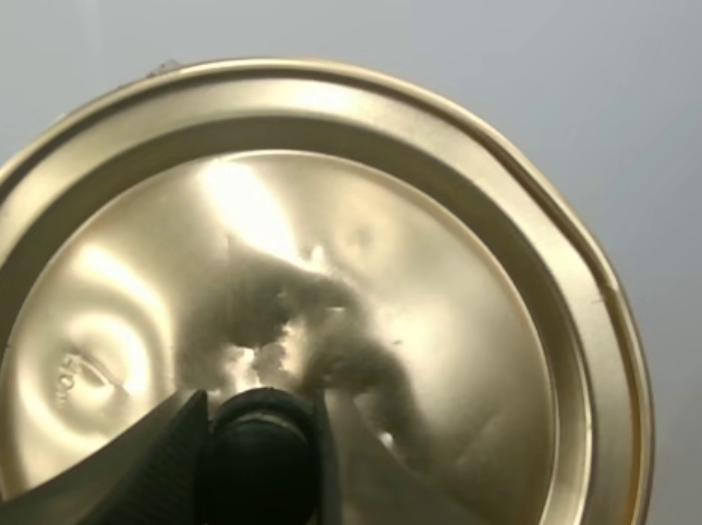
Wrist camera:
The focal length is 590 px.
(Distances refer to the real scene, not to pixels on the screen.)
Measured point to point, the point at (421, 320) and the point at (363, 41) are 13.0 inches apart.
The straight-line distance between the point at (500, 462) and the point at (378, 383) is 1.4 inches.
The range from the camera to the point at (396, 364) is 5.6 inches.
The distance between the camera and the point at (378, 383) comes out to 5.6 inches.
